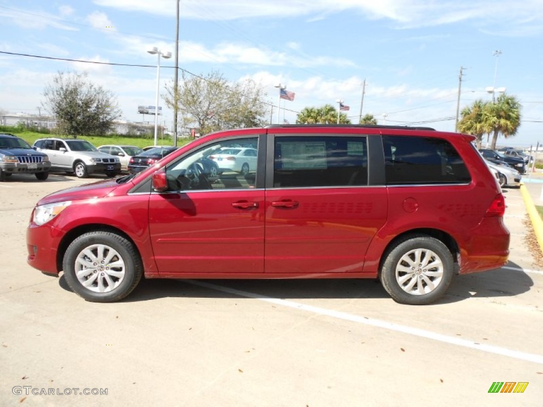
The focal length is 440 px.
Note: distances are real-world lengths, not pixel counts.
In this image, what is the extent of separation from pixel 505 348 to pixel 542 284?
7.61 feet

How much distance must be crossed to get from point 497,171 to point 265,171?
59.2 ft

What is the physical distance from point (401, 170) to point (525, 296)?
2.18 m

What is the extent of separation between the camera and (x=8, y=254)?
6.25m

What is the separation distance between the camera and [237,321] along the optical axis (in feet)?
13.6

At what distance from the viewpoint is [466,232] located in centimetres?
455

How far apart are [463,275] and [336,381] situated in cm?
335

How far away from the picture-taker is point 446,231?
14.8ft

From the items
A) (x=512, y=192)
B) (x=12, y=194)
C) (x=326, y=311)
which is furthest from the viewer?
(x=512, y=192)

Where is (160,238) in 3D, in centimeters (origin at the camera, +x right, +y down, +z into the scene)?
(-110, 35, 440)

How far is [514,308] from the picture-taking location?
4.68m

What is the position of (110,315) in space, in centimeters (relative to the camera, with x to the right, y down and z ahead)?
(-155, 107, 426)

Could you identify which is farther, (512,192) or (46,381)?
(512,192)

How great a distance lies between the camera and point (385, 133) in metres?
4.60

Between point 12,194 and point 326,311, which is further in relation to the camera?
point 12,194

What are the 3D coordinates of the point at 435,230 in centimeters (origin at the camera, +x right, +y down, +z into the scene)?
(172, 29, 464)

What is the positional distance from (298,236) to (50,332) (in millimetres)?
2400

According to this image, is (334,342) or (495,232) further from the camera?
(495,232)

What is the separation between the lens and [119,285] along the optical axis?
4504 millimetres

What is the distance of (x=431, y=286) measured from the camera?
15.1ft

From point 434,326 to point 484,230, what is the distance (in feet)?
3.89

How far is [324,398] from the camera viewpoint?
298cm

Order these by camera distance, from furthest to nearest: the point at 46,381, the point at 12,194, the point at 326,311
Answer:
the point at 12,194
the point at 326,311
the point at 46,381
